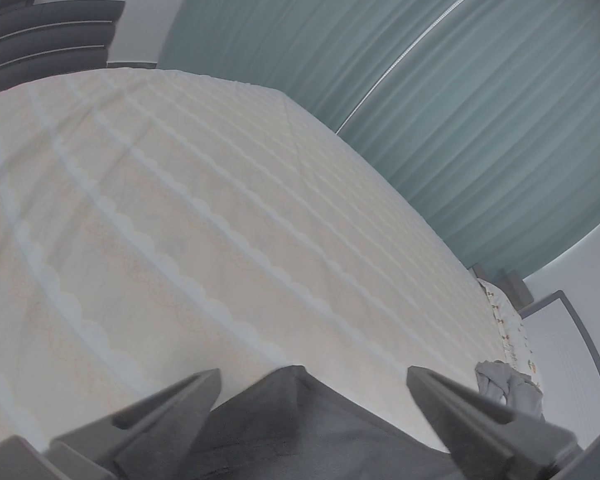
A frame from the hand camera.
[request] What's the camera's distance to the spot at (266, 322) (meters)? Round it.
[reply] It's 0.18 meters away.
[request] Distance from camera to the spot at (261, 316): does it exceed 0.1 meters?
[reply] yes
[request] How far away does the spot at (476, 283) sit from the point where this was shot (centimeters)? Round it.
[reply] Close to 94 centimeters.
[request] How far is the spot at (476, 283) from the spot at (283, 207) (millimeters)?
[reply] approx 1212 millimeters
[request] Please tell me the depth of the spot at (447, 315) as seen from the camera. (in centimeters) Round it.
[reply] 43 centimeters or so.
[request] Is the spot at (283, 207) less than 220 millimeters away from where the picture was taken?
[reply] no
